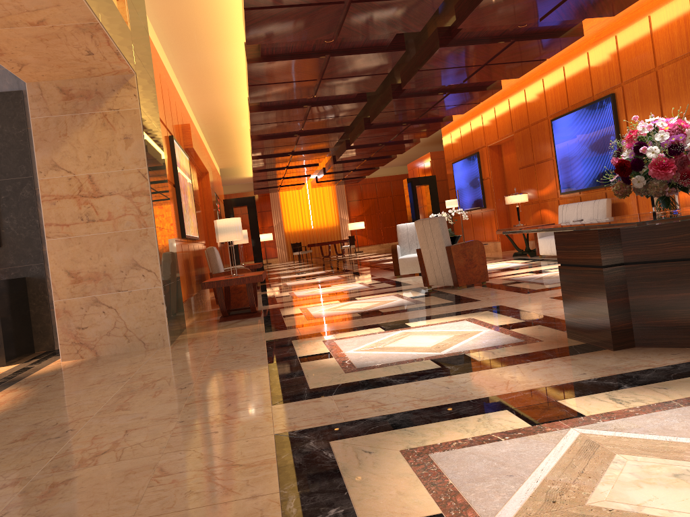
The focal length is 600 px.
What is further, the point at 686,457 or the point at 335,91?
the point at 335,91

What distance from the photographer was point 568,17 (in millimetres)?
7654

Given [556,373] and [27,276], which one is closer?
[556,373]

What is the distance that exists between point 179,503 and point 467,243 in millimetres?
6034

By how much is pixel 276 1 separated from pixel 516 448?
16.6 feet

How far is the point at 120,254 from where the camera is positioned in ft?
19.3

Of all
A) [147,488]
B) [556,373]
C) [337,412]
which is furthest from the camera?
[556,373]

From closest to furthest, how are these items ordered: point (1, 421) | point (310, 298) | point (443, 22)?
1. point (1, 421)
2. point (310, 298)
3. point (443, 22)

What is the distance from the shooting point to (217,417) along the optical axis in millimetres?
3123

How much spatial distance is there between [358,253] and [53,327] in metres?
22.1

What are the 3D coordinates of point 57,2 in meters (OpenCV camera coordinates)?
(-2.01, -1.62, 4.17)

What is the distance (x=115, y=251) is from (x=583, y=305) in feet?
14.2

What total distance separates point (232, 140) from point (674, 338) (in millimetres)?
15911

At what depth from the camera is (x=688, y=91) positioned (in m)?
7.93

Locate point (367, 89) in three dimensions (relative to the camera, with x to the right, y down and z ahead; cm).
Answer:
(38, -245, 1006)

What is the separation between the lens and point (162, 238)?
625 cm

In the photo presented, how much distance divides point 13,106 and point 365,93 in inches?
238

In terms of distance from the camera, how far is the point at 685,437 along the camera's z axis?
2.10m

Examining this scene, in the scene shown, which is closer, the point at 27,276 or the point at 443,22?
the point at 27,276

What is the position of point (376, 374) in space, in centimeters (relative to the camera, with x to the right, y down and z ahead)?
(19, 85, 363)

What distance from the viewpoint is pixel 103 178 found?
5884 mm

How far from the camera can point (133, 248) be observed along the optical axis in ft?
19.4

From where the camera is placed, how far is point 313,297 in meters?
9.16
